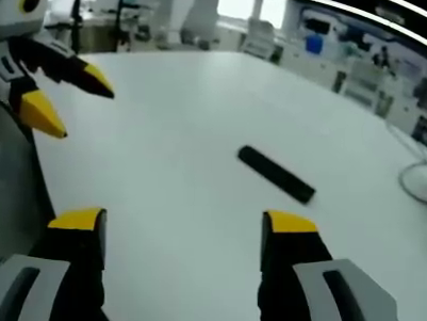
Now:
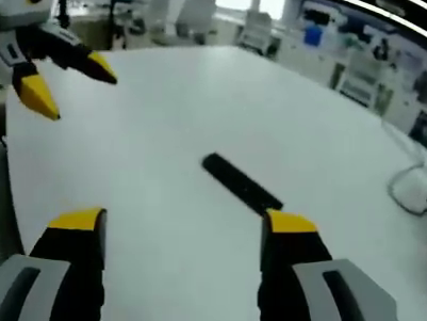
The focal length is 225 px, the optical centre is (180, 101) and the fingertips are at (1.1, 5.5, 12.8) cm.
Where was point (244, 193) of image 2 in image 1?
[279, 181]
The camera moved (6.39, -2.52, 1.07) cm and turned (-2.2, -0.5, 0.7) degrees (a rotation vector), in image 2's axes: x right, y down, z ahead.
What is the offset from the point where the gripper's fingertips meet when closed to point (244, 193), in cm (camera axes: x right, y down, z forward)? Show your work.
Same point in image 1: (279, 181)
Lens distortion: too large to triangulate
Depth ≈ 30.1 cm
Right of the camera ≈ 9.3 cm
Down from the camera ≈ 13.5 cm
From the fingertips = (right, down, depth) − fingertips = (9.3, 13.5, 30.1) − (1.1, 5.5, 12.8) = (8.2, 8.0, 17.3) cm
Between the fingers? no
